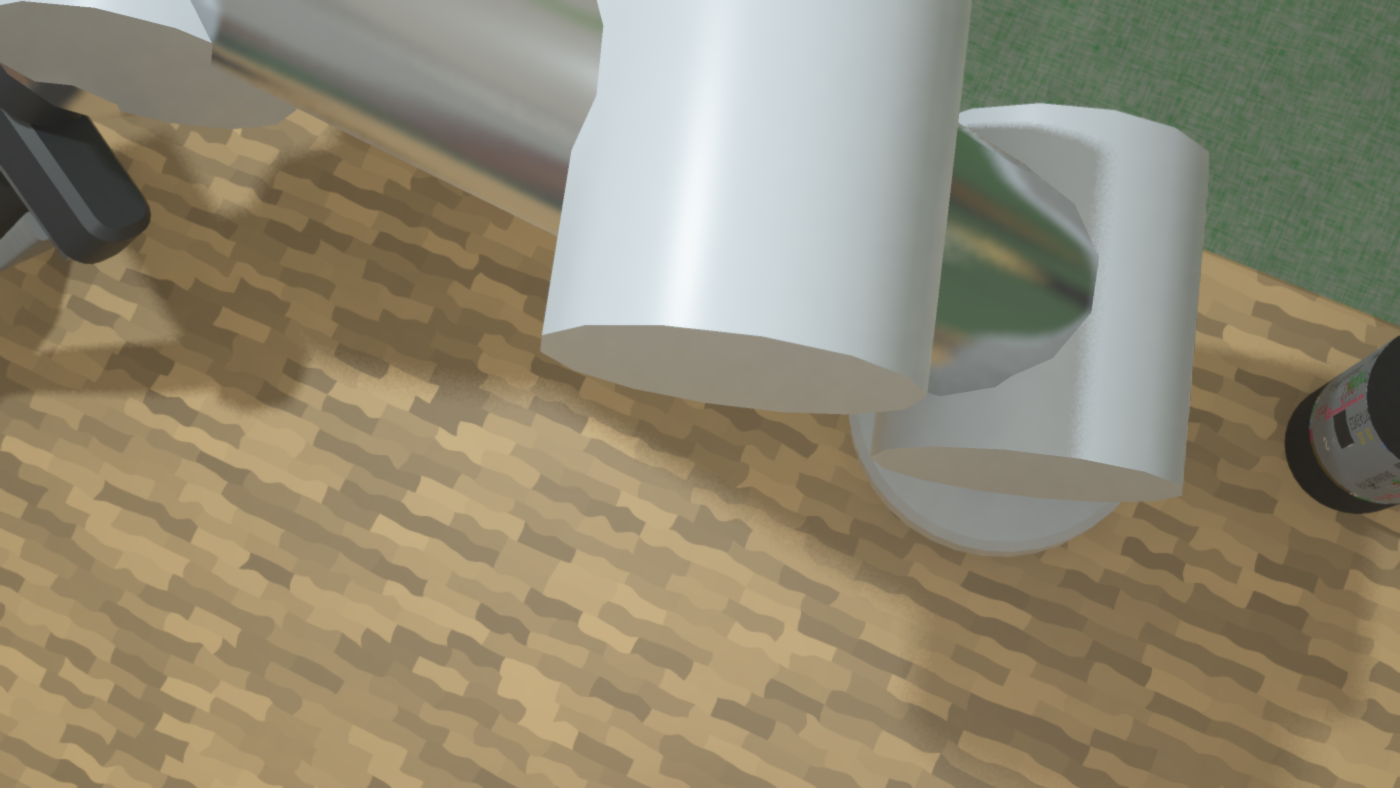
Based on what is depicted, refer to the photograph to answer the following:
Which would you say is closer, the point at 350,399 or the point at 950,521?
the point at 950,521

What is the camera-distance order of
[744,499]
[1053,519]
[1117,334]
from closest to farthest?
1. [1117,334]
2. [1053,519]
3. [744,499]

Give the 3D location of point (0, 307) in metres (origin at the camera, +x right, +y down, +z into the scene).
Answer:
(-0.352, -0.044, 0.762)

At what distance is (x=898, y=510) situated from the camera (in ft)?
2.180

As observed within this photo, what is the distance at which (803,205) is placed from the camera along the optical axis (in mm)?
357

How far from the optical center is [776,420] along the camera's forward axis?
707 millimetres

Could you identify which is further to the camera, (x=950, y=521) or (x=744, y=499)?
(x=744, y=499)

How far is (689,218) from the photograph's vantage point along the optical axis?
0.356m

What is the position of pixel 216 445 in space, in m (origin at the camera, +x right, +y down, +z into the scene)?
(-0.235, 0.025, 0.735)

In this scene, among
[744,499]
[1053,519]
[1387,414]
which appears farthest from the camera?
[744,499]

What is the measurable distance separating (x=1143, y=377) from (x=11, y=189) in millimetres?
521

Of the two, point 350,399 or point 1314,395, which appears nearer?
point 1314,395

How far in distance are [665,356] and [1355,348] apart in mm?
425

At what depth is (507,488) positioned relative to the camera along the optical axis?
71.5cm

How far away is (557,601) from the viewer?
2.306 ft

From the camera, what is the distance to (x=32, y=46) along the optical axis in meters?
0.488

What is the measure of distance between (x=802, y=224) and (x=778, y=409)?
0.324 feet

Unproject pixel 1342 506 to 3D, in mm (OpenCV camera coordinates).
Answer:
(280, 49, 660)

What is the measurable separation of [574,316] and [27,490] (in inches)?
18.95

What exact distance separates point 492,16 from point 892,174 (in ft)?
0.387

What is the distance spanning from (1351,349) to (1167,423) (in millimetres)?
259

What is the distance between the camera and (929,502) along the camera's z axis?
0.658m

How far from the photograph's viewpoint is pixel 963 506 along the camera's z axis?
0.656 metres
